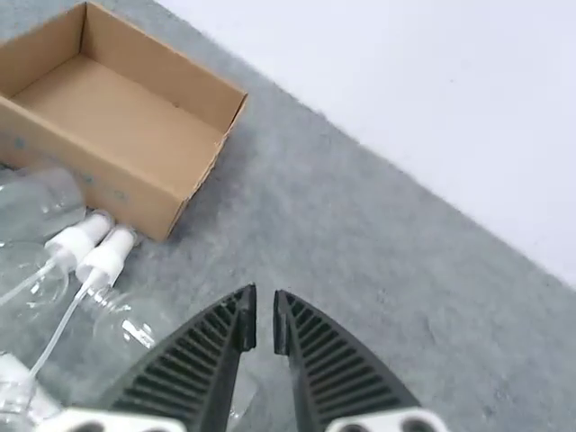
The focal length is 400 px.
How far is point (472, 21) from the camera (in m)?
0.416
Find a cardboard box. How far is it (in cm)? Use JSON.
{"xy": [99, 99], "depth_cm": 35.7}
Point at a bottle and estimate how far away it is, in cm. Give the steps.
Position in the image: (40, 200)
Edge pixels: (39, 168), (43, 238)
Span in the image = √((43 - 39)² + (238 - 168)²) = 70 px
True span ≈ 4.3 cm
Distance = focal length × true span / span in the image = 400 × 4.3 / 70 = 24.6 cm
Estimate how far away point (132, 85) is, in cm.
38.8
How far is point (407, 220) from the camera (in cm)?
47.8
